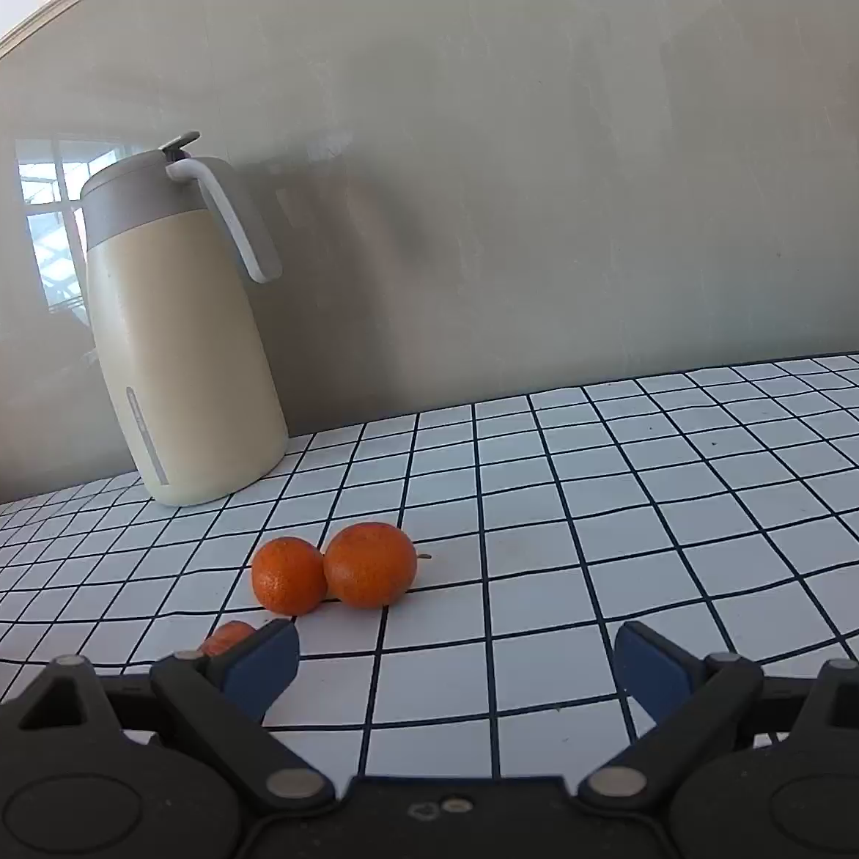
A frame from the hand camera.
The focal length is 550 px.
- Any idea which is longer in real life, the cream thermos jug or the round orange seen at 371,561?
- the cream thermos jug
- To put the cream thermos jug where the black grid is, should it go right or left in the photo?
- right
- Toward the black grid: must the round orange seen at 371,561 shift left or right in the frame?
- right
